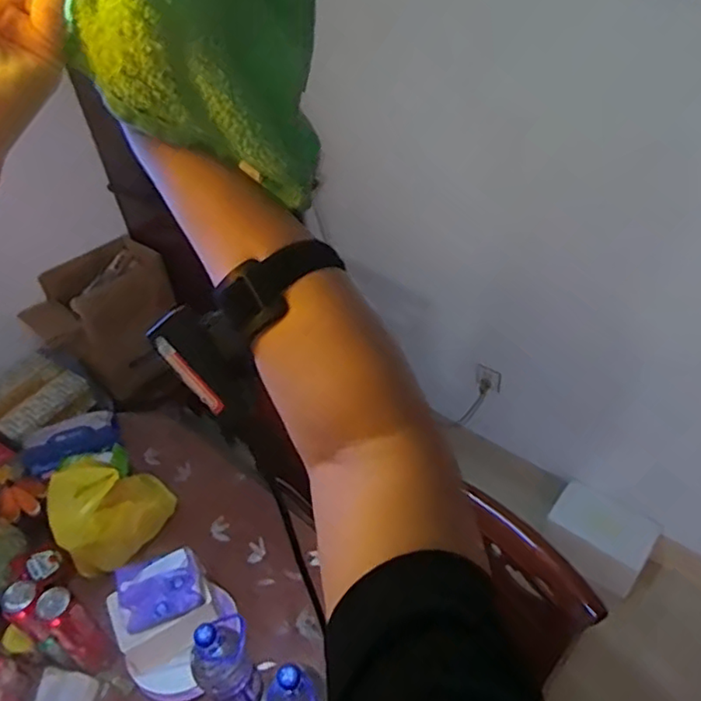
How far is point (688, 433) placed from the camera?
1.756 meters

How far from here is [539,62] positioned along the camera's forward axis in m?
1.546

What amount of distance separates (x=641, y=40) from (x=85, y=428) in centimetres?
168.0

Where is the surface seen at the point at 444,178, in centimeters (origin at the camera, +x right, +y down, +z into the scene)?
(29.5, -53.7, 182.2)

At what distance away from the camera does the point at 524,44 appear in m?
1.530

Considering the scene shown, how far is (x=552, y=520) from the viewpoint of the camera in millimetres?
1921

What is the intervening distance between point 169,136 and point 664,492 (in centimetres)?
191.8

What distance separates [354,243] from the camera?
6.570 feet

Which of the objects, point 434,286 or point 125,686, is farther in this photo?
point 434,286

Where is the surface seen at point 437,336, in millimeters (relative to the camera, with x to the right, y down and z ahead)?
(302, -50, 2028)

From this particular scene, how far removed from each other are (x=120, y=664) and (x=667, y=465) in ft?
5.122

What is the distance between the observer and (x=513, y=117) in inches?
65.40

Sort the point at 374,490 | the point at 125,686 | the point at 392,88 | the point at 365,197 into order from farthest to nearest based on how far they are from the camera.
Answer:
the point at 365,197, the point at 392,88, the point at 125,686, the point at 374,490

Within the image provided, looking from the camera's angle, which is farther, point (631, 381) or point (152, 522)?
point (631, 381)

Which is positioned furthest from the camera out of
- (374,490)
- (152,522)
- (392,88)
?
(392,88)

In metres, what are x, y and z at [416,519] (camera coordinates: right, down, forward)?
(0.028, 0.070, 0.249)

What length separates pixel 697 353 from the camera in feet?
5.536

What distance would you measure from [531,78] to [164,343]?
61.94 inches

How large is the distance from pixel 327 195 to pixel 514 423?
3.173 feet

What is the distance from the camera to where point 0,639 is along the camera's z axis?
3.653ft

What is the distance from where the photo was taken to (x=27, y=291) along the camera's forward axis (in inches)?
66.74

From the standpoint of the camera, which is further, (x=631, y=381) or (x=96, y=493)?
(x=631, y=381)

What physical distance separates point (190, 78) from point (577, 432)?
181.1 cm
